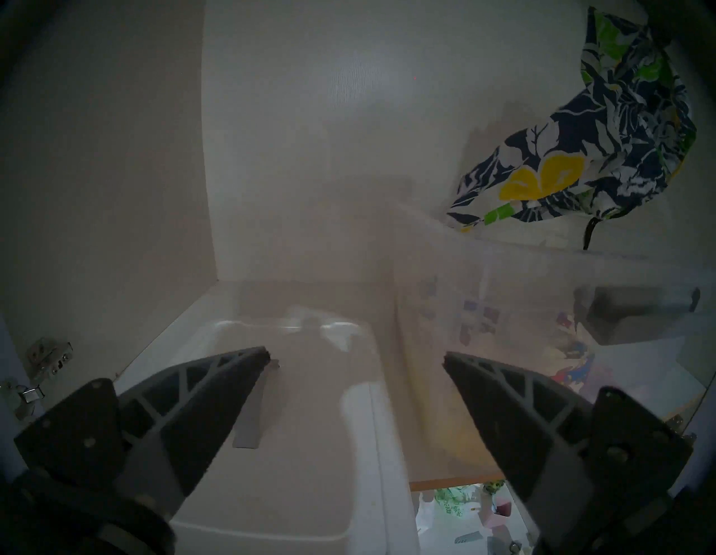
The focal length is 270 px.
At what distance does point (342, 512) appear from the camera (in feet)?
0.63

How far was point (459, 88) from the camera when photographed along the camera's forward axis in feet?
1.83

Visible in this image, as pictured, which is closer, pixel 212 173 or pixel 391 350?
pixel 391 350

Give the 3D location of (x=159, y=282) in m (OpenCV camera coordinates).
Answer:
(-0.345, 0.011, 0.444)

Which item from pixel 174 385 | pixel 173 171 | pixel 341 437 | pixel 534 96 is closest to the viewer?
pixel 174 385

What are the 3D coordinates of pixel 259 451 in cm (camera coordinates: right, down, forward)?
(-9.4, 17.1, 24.5)

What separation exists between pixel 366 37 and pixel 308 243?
0.47m

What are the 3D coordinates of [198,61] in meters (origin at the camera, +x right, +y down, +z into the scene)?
(-0.337, -0.459, 0.487)

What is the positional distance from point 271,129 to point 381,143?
24.6 centimetres

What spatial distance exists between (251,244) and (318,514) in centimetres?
57.9

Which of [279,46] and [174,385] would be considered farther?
[279,46]

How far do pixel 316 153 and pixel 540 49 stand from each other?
60.9 centimetres

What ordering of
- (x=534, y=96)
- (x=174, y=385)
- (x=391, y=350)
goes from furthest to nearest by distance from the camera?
(x=534, y=96) → (x=391, y=350) → (x=174, y=385)

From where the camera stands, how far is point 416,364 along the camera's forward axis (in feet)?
1.09

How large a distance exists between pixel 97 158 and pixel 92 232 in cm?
9.7

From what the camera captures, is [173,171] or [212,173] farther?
[212,173]

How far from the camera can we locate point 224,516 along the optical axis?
0.591 ft

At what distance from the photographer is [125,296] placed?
0.36 m

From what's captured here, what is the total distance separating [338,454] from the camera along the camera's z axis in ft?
0.81

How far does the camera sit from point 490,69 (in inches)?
21.45

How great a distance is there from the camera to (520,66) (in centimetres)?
54.1

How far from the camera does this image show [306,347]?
41.7 centimetres

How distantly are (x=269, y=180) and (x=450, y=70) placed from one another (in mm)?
475
